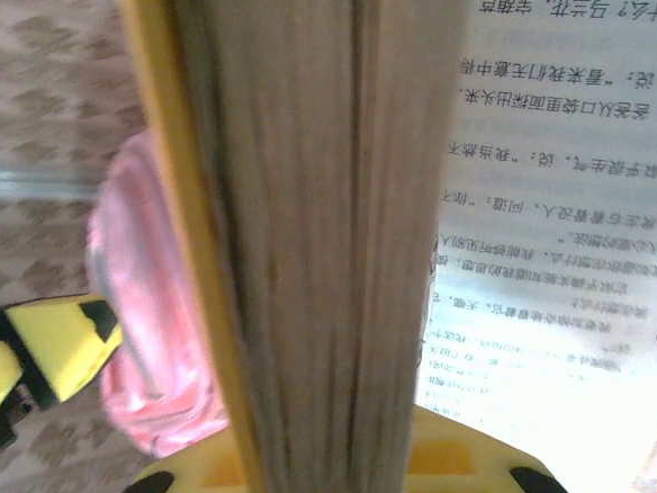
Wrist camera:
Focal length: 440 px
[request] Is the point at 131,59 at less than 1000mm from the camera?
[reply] Yes
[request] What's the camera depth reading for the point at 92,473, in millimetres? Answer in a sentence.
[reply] From the lens, the point at 92,473 is about 724mm away.
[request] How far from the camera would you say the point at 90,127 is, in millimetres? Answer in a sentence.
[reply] Seen from the camera, the point at 90,127 lies at a depth of 733mm.
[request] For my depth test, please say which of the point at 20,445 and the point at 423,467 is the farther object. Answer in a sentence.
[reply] When the point at 20,445 and the point at 423,467 are compared by camera distance, the farther is the point at 20,445.
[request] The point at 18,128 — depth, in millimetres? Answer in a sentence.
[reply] By my estimate, the point at 18,128 is 696mm from the camera.
